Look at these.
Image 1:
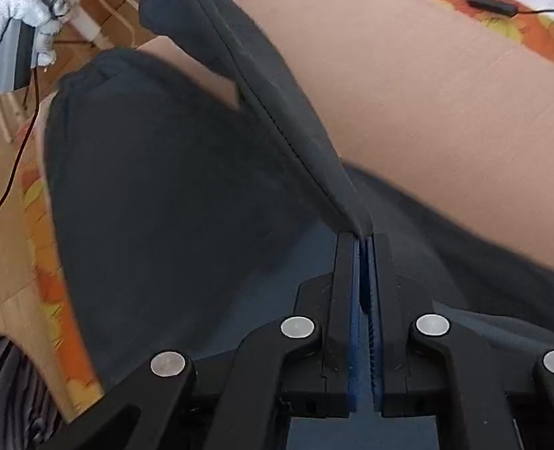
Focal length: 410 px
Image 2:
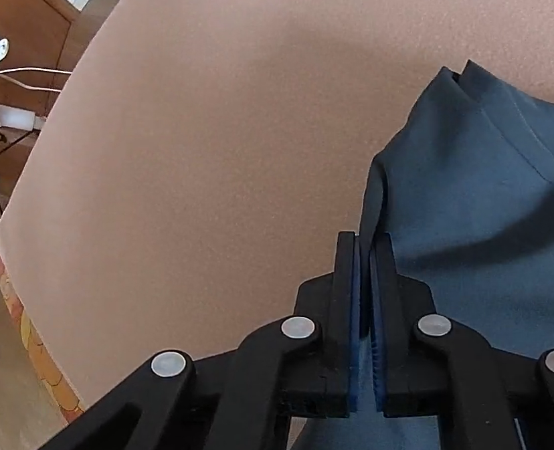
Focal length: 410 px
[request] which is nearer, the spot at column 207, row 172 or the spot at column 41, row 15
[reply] the spot at column 207, row 172
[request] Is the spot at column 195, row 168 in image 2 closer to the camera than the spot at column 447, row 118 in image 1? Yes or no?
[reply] yes
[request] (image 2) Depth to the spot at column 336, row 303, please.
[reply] about 0.092 m
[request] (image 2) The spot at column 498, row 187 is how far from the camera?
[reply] about 0.145 m
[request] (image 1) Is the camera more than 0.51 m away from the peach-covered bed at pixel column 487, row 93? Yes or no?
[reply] no
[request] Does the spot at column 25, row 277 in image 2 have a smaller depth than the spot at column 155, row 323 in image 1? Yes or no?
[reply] no
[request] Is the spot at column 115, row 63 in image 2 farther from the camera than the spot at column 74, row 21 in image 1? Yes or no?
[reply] no
